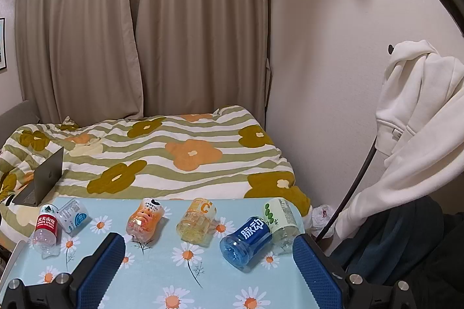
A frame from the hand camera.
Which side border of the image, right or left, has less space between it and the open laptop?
Left
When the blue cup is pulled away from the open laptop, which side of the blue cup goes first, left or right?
Right
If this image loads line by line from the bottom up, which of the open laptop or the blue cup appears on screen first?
The blue cup
